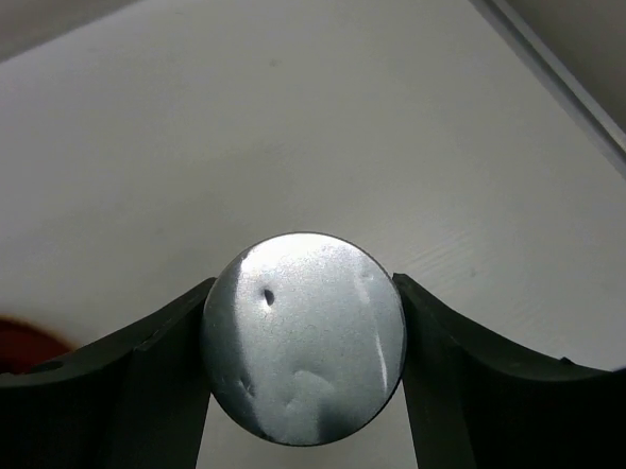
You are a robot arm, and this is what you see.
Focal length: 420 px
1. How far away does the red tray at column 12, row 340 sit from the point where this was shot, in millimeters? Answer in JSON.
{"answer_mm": 314}
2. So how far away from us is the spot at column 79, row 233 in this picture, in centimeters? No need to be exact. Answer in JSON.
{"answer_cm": 34}
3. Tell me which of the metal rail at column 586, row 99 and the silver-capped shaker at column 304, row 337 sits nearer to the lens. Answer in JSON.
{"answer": "silver-capped shaker"}
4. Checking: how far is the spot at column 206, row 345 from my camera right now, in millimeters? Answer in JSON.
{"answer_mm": 110}
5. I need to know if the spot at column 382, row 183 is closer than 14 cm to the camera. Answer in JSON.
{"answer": false}
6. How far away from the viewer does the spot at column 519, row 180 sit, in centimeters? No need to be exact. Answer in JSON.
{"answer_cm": 32}
